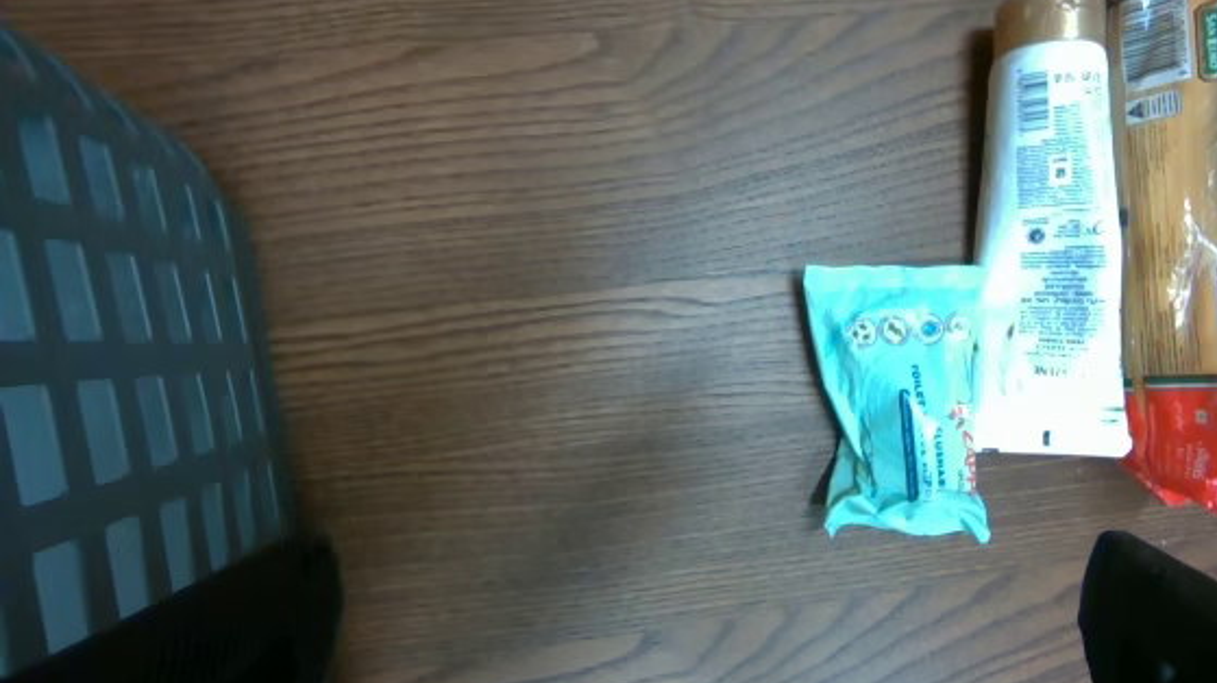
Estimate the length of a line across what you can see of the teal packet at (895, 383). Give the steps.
True span ~ 12.0 cm
Edge pixels: (893, 268), (899, 529)
Span in the image = sqrt((899 - 893)**2 + (529 - 268)**2) = 261 px
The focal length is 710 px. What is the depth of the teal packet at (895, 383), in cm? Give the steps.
Depth = focal length * true span / span in the image = 710 * 12.0 / 261 = 32.6 cm
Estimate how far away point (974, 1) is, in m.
0.35
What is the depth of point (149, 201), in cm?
22.8
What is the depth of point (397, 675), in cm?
32.0
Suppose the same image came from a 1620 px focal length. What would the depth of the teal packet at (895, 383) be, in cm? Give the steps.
Depth = focal length * true span / span in the image = 1620 * 12.0 / 261 = 74.5 cm
